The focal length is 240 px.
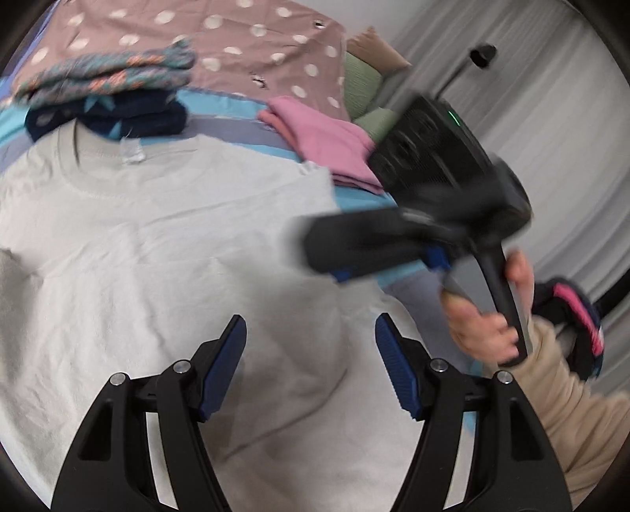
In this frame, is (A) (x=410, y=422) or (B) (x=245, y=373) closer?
(B) (x=245, y=373)

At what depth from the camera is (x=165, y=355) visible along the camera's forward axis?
0.365 ft

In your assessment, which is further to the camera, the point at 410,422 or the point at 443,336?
the point at 443,336

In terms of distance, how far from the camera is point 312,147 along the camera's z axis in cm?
33.0

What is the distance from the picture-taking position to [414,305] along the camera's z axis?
265 mm

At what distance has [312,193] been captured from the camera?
274mm

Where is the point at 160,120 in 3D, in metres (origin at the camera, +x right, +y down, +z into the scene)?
(-0.171, -0.152, 0.203)

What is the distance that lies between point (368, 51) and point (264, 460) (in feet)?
5.167

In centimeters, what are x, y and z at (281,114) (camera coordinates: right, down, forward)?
(-5.4, -24.9, 37.4)

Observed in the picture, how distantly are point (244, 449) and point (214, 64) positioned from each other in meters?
0.888

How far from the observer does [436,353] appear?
232 mm

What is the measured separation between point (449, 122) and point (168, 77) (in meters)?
0.247

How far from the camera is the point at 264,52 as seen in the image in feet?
2.291

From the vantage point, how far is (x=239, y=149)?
27.5cm

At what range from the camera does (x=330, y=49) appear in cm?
87.9

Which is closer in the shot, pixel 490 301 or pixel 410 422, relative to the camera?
pixel 490 301

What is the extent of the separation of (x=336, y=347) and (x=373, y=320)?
0.170 feet

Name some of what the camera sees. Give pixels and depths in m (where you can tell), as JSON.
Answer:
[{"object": "dotted mauve blanket", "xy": [244, 39]}, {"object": "striped blue bedsheet", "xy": [236, 106], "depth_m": 0.567}, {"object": "pale grey T-shirt", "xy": [165, 244], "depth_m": 0.153}]
